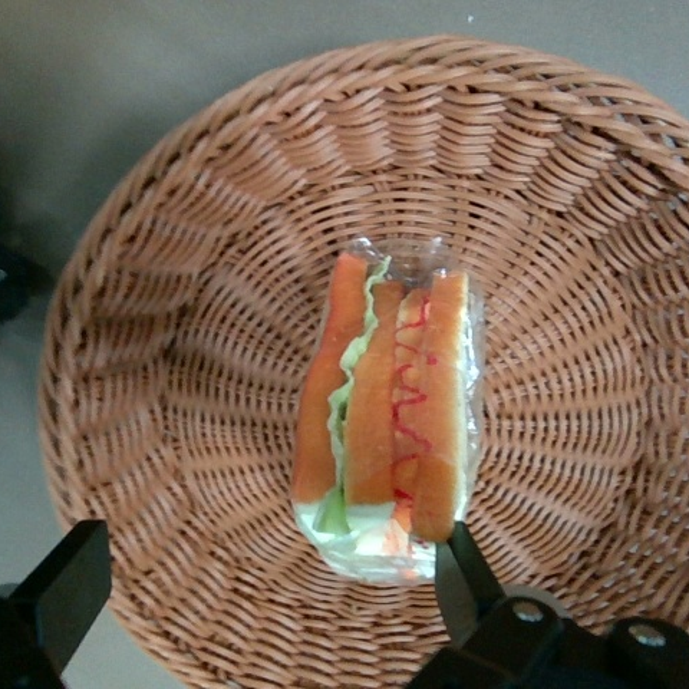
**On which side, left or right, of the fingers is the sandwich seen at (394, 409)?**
right

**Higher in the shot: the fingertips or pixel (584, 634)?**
the fingertips

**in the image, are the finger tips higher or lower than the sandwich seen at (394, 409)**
lower

